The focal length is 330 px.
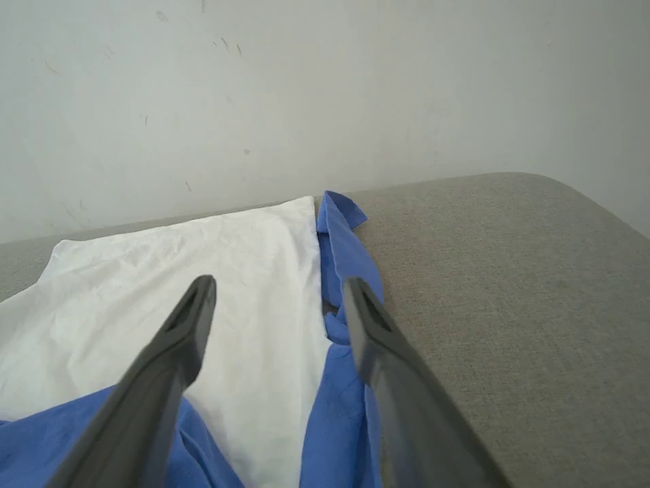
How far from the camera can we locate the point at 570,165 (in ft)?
2.031

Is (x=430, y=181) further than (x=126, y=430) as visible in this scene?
Yes

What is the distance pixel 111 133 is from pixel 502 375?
626mm

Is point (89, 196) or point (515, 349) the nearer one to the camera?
point (515, 349)

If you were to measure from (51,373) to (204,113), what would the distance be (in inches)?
16.70

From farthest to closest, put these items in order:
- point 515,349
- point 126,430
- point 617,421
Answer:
1. point 515,349
2. point 617,421
3. point 126,430

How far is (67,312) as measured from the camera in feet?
0.974

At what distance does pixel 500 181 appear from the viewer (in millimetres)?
482

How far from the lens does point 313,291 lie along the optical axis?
0.908 feet

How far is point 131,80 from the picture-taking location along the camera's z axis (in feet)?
1.576

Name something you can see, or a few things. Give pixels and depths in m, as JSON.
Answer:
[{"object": "garment", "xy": [154, 305], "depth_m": 0.297}]

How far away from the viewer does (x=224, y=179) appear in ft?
1.940

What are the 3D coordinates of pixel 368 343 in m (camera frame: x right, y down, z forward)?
(0.011, 0.026, 0.088)

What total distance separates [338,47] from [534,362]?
0.454 m

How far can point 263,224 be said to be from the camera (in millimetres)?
401

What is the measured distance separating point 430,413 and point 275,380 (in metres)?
0.180

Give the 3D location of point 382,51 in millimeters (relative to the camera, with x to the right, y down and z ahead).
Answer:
(82, -279, 492)

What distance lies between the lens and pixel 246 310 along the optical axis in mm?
279
